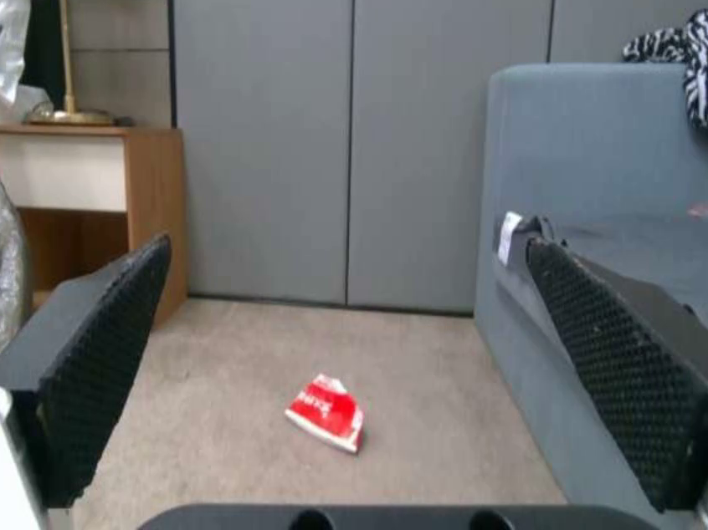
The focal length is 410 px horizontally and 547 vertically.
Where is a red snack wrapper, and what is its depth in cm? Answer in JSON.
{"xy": [324, 410], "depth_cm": 80.1}
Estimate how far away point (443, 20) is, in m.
1.148
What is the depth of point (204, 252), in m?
1.385
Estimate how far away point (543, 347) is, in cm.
65.1
